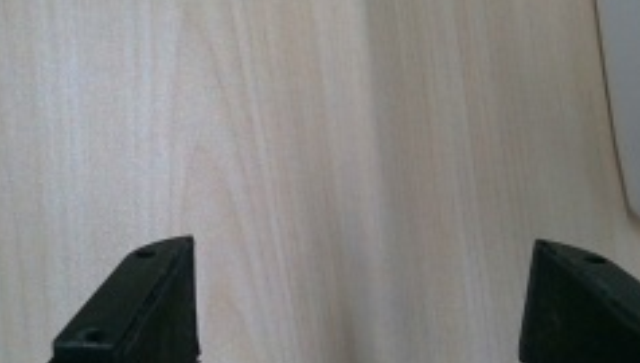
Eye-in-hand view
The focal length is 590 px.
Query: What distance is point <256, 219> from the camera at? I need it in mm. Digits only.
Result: 168
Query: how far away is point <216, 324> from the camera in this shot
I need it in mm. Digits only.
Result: 163
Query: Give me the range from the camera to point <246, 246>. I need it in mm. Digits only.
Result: 167
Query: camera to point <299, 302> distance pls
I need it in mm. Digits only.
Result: 165
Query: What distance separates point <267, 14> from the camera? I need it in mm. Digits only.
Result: 178
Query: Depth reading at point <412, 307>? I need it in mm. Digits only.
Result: 165
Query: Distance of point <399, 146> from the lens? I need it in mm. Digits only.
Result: 173
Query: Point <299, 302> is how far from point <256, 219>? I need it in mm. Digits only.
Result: 27
